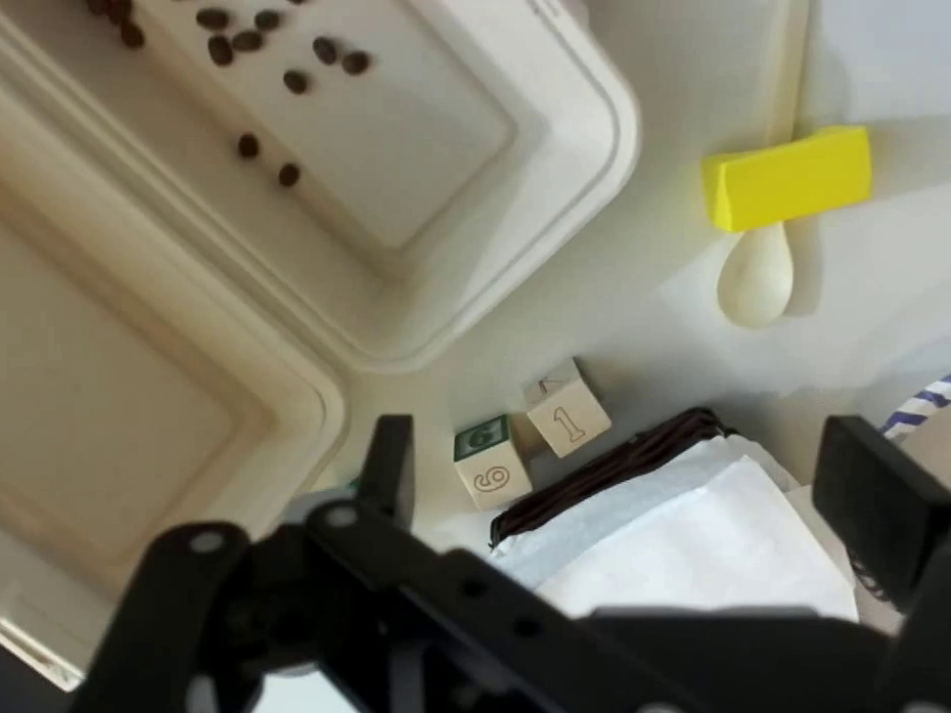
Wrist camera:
The span of the yellow block from edge to edge is 0.031 m.
The spoon has a depth from the camera of 0.350 m.
In this image, the depth of the yellow block is roughly 0.310 m.
